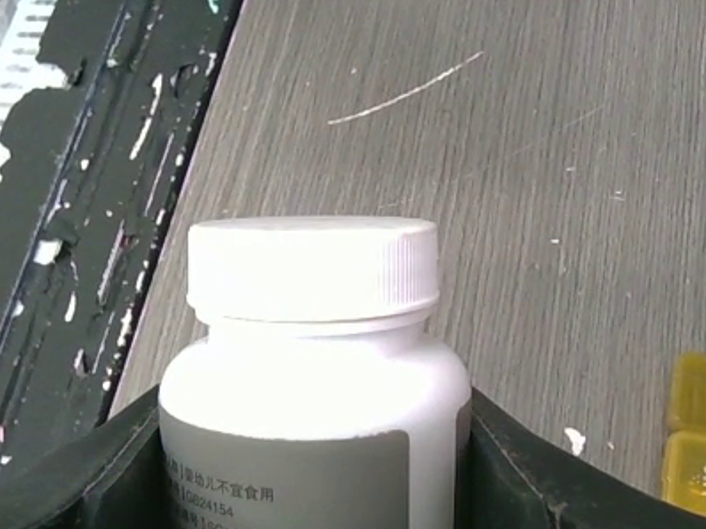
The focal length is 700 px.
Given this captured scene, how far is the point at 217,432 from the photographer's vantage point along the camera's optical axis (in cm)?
9.2

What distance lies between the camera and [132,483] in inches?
3.79

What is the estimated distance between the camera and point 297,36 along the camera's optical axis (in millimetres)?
357

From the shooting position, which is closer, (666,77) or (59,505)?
(59,505)

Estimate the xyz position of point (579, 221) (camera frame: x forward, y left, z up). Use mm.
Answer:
(298, -95, 18)

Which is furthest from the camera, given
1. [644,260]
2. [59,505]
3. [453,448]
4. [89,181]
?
[89,181]

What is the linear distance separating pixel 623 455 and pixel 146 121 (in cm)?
26.6

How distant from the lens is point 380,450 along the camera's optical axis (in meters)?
0.09

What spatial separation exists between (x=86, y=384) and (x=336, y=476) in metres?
0.24

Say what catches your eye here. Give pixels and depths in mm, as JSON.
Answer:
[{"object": "white pill bottle", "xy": [305, 464], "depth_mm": 89}]

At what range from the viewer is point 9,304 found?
0.32 metres

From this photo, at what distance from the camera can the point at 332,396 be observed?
0.09 meters

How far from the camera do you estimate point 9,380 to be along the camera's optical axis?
1.002 ft

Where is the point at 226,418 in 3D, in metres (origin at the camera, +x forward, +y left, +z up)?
(0.092, 0.017, -0.021)

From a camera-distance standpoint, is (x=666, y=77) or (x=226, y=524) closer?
(x=226, y=524)

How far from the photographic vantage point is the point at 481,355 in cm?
28.1

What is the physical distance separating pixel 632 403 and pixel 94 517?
232 millimetres

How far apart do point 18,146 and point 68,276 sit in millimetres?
82
